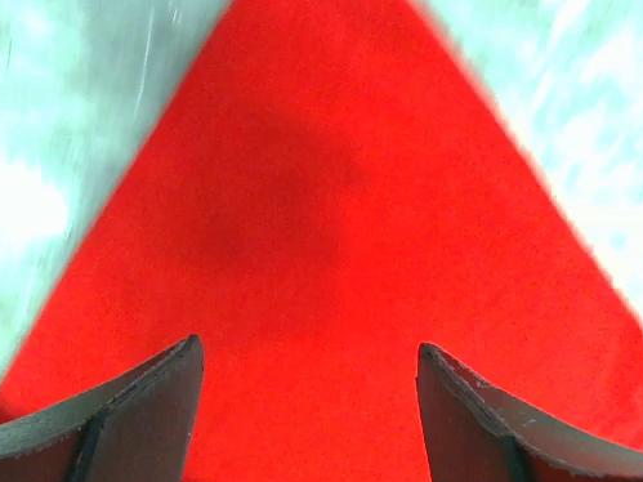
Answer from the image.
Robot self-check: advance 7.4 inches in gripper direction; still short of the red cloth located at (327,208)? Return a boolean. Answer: false
